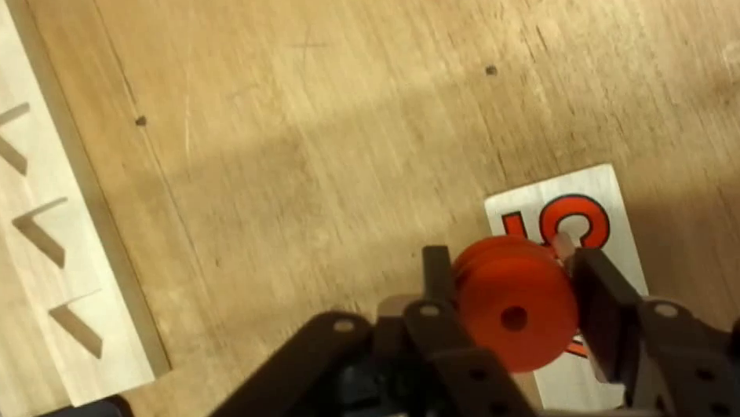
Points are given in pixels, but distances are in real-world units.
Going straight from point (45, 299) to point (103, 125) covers 9.2 cm.
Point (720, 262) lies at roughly 22.5 cm from the camera.
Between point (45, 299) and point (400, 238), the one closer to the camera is point (400, 238).
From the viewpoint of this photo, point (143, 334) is 29.2 cm away.
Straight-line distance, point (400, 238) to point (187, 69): 12.9 cm.
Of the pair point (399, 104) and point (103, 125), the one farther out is point (103, 125).
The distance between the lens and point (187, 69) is 27.9 cm.
